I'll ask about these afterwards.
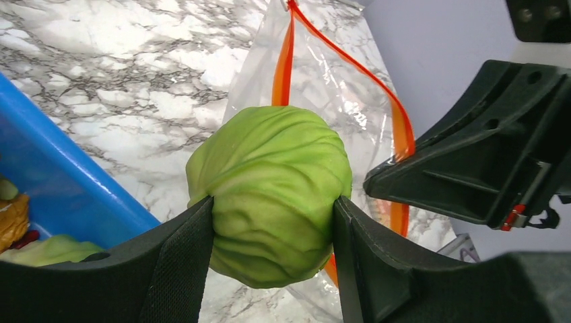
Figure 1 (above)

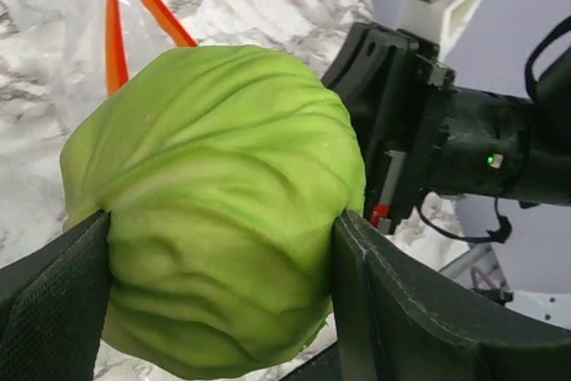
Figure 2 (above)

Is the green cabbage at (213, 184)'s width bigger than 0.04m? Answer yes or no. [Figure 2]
Yes.
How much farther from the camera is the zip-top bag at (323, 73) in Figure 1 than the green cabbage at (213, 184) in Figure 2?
0.506m.
